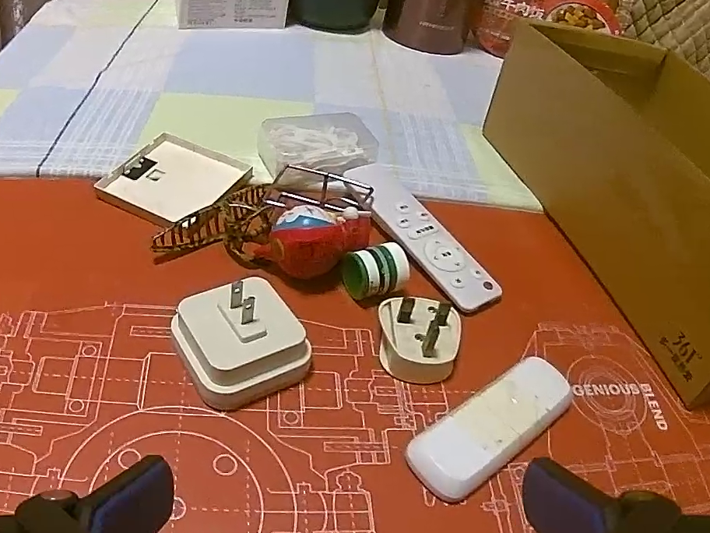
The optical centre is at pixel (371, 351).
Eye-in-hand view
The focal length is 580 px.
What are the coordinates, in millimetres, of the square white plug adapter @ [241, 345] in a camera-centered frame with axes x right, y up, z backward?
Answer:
[-55, -12, -291]
